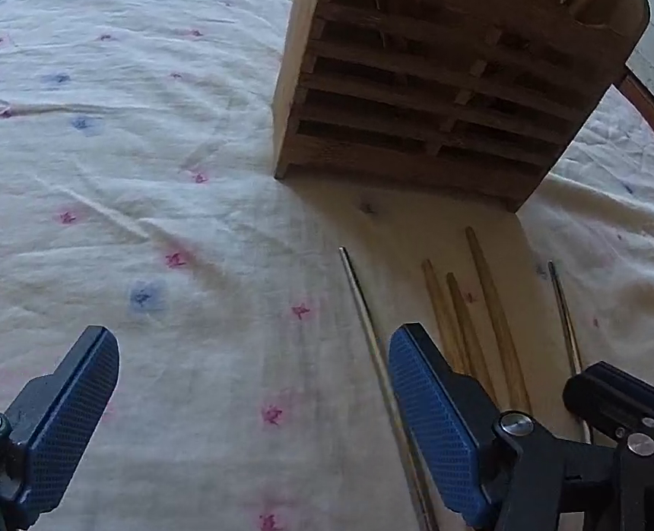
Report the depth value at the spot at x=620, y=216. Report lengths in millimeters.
284 mm
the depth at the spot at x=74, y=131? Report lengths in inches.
7.4 in
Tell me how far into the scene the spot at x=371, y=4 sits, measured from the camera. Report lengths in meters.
0.145 m
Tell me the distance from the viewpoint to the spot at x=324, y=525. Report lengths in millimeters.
134 mm
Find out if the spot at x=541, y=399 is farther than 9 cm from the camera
yes
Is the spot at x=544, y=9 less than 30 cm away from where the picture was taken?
yes
